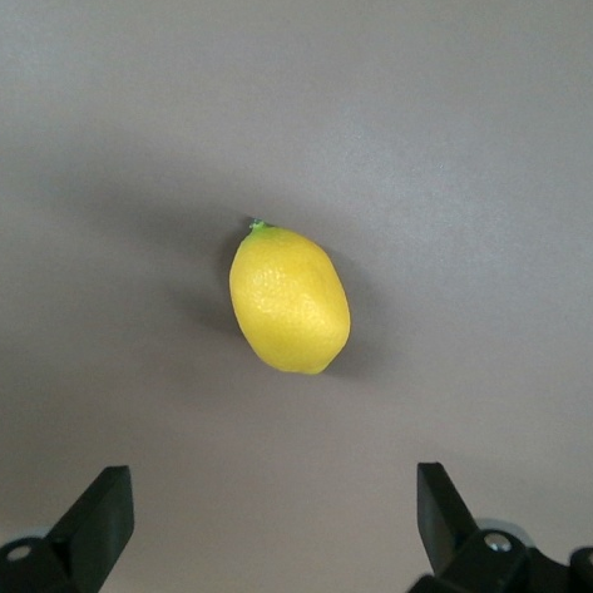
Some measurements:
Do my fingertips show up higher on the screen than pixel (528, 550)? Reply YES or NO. YES
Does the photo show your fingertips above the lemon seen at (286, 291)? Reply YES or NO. NO
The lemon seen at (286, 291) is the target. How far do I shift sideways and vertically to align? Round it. 0.00 m to the right and 0.05 m up
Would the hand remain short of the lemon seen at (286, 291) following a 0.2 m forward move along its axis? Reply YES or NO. NO
